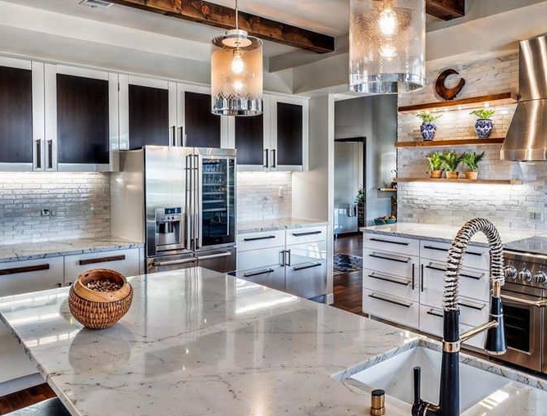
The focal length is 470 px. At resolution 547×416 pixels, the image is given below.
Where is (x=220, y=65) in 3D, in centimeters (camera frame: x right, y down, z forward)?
(-25, -66, 215)

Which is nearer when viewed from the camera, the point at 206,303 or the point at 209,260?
the point at 206,303

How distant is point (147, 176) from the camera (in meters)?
3.80

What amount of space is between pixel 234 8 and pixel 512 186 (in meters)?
2.90

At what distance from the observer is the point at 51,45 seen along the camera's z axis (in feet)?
12.8

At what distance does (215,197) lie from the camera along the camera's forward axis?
14.0 ft

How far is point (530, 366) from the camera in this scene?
328 cm

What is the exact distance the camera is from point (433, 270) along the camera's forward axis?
391cm

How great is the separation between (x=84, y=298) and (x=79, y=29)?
10.4 feet

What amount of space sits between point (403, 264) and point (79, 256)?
269 centimetres

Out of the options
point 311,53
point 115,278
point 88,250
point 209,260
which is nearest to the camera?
point 115,278

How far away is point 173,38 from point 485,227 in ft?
13.7

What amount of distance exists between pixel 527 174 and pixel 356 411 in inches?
139

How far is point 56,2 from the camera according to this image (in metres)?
3.69

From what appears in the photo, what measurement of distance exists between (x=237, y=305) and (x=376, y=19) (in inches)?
50.8

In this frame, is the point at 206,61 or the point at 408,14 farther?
the point at 206,61

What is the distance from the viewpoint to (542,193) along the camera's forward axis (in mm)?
3886

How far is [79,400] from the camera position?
123 centimetres

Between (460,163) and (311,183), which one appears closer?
(460,163)

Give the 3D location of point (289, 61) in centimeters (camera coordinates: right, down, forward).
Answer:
(18, -169, 530)

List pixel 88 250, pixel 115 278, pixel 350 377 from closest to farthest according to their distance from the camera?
pixel 350 377 → pixel 115 278 → pixel 88 250

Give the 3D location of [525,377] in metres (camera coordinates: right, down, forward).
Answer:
(0.74, 0.50, 1.36)

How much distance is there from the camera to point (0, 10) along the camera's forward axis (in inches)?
144
